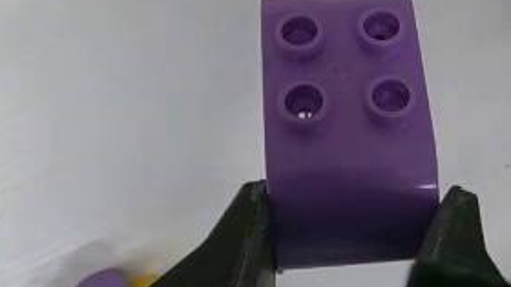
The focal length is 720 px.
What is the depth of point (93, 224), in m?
0.318
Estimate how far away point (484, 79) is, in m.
0.401
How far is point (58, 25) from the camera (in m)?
0.295
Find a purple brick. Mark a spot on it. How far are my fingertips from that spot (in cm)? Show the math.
Where the fingertips would meet: pixel (311, 208), depth ≈ 14.9 cm
Purple brick: pixel (345, 103), depth ≈ 13.6 cm
Ahead = object depth − fingertip depth = 13.6 − 14.9 = -1.3 cm
Right of the fingertips ≈ 0.7 cm
Down from the fingertips ≈ -2.1 cm
Total distance = √(ahead² + right² + down²) = √((-1.3)² + 0.7² + (-2.1)²) = 2.6 cm
